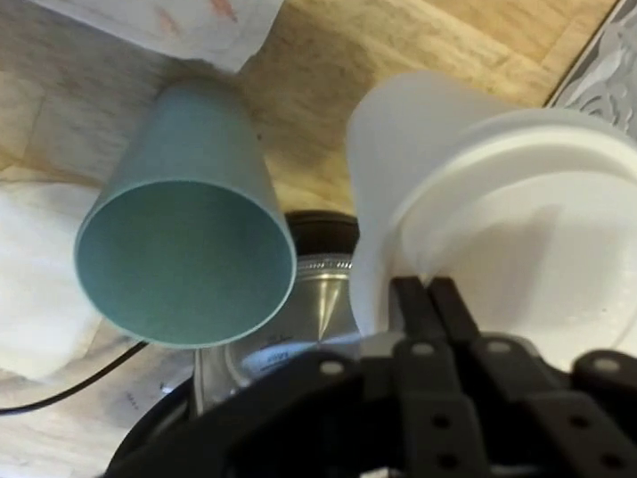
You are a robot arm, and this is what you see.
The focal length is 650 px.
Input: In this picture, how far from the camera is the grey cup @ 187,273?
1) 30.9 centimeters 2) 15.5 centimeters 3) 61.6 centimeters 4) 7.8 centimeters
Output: 1)
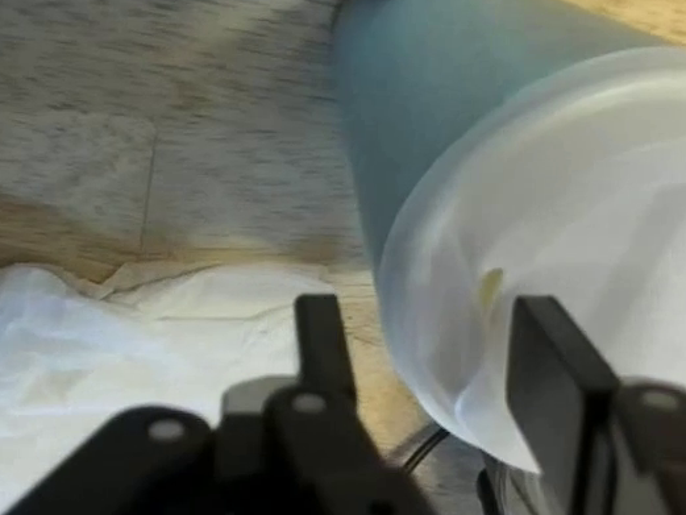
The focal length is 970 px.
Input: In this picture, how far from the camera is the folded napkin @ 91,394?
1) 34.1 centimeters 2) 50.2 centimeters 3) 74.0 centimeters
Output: 1)
